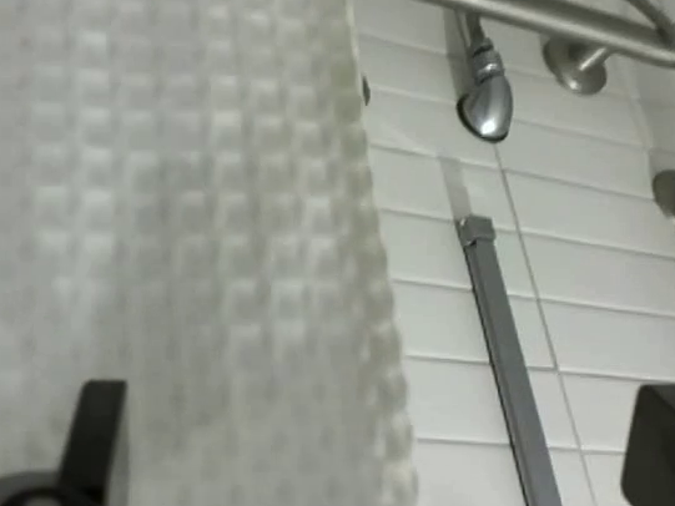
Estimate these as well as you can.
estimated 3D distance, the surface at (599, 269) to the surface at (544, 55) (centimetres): 29.3
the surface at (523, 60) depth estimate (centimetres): 110.0
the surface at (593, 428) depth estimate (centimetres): 84.2
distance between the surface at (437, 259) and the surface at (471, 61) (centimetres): 27.0
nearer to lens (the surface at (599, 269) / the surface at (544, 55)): surface at (599, 269)
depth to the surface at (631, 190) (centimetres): 106.4
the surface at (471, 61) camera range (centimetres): 102.5
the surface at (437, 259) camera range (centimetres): 86.3
